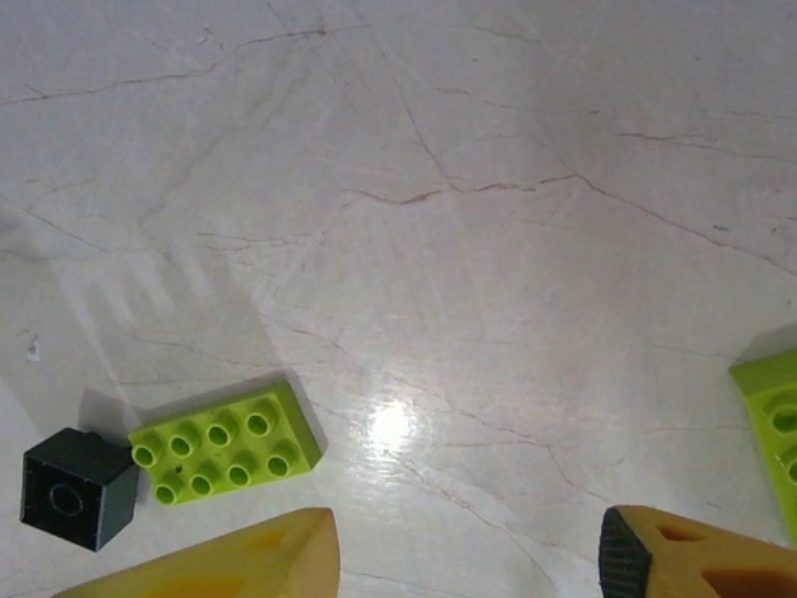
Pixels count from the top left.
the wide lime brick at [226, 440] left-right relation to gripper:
Left.
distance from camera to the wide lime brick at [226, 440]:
201 mm.
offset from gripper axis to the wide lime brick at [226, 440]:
Left by 81 mm, then down by 55 mm.
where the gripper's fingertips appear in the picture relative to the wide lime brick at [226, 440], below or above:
Below.
